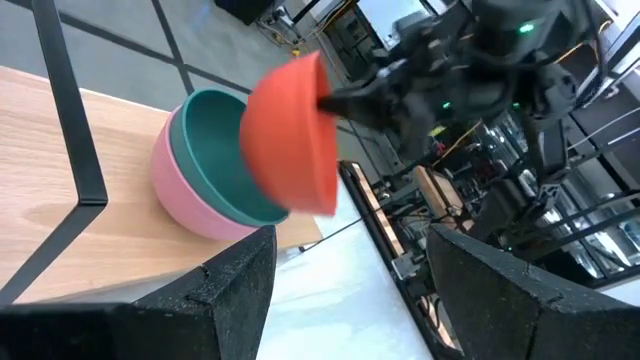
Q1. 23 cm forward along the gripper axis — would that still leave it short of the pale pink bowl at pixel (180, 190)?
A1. No.

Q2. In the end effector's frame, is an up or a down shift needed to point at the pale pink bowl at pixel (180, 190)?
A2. Down.

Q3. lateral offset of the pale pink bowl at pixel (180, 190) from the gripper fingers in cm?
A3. Left: 11.1 cm.

